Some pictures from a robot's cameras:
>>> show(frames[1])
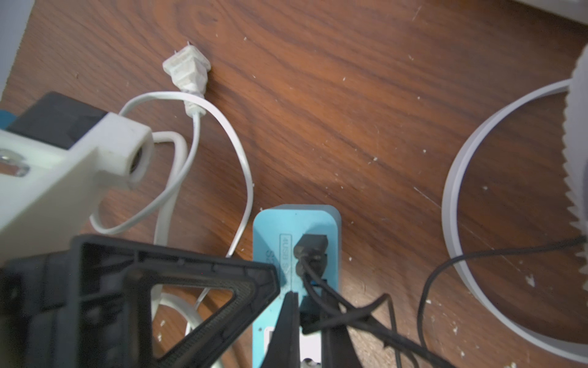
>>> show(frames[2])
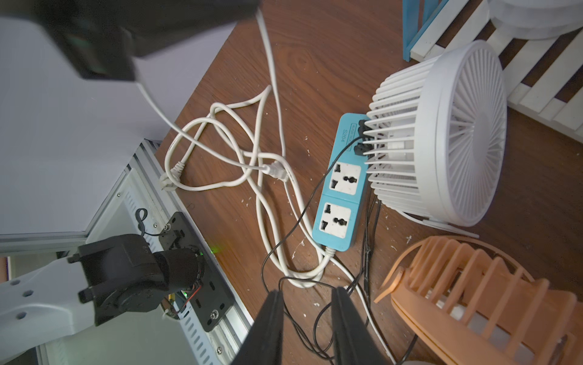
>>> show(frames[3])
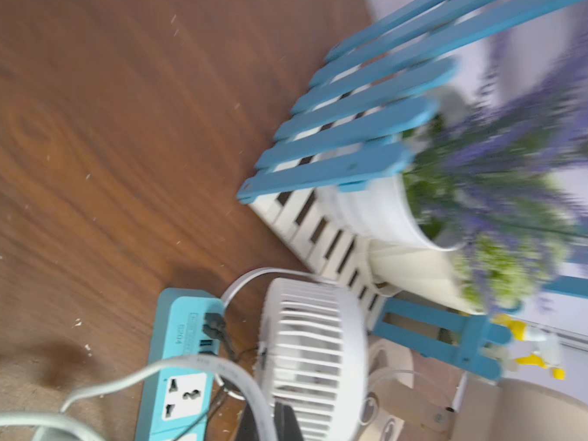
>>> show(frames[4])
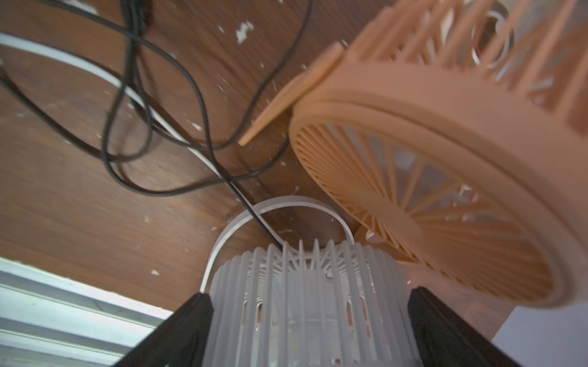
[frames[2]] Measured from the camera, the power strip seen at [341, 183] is 0.250 m away.
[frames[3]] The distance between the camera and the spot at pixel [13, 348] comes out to 0.176 m.
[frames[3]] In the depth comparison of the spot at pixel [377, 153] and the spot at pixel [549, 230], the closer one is the spot at pixel [377, 153].
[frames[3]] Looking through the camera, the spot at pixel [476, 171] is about 0.222 m away.
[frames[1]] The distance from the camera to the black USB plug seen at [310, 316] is 0.095 m.
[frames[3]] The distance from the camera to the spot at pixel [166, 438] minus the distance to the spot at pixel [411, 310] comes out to -0.171 m.
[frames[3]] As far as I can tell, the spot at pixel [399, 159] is 0.160 m from the camera.
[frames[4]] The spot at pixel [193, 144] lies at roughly 0.144 m from the camera.
